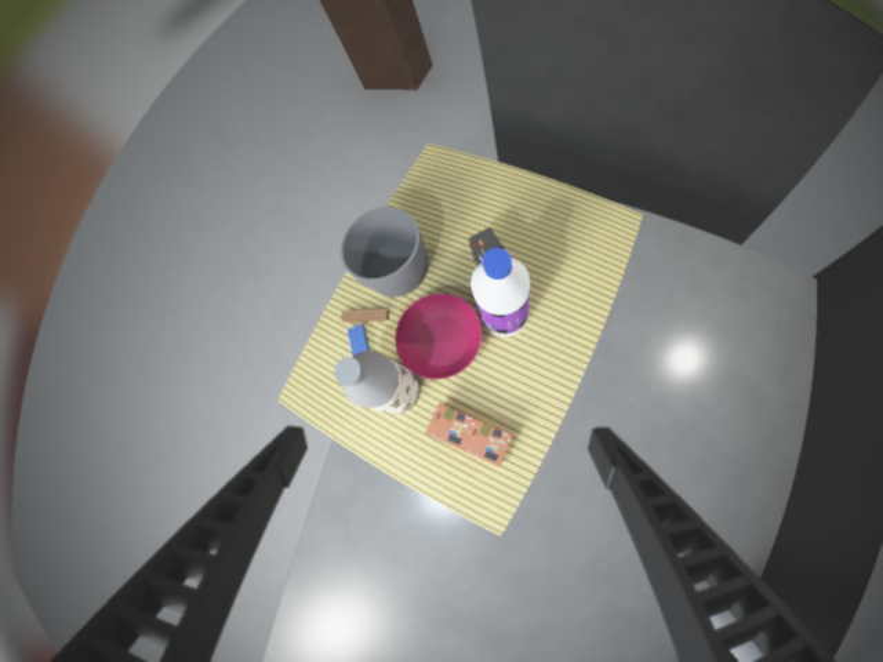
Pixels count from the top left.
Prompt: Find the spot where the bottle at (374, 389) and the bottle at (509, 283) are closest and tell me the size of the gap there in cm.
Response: 12.2 centimeters

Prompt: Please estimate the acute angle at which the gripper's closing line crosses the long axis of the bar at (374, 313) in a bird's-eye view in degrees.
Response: 1°

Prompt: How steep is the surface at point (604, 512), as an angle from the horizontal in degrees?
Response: 0°

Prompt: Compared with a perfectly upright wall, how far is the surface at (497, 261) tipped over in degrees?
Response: 90°

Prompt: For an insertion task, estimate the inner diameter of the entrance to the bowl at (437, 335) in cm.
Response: 11.8 centimeters

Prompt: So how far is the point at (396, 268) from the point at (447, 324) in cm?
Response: 12.7 centimeters

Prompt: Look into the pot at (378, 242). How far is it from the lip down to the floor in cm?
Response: 8.4 centimeters

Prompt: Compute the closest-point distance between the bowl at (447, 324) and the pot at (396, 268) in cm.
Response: 2.7 centimeters

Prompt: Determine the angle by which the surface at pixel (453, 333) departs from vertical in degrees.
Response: 90°

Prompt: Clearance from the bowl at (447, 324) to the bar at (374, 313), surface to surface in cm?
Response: 3.6 centimeters

